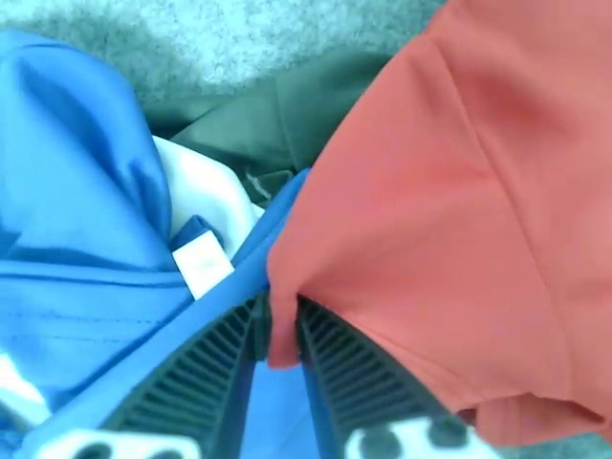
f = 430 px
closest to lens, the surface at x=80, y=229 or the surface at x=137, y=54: surface at x=80, y=229
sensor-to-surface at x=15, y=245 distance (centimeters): 13.1
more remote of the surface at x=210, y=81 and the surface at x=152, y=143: surface at x=210, y=81
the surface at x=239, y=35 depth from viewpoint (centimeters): 16.1
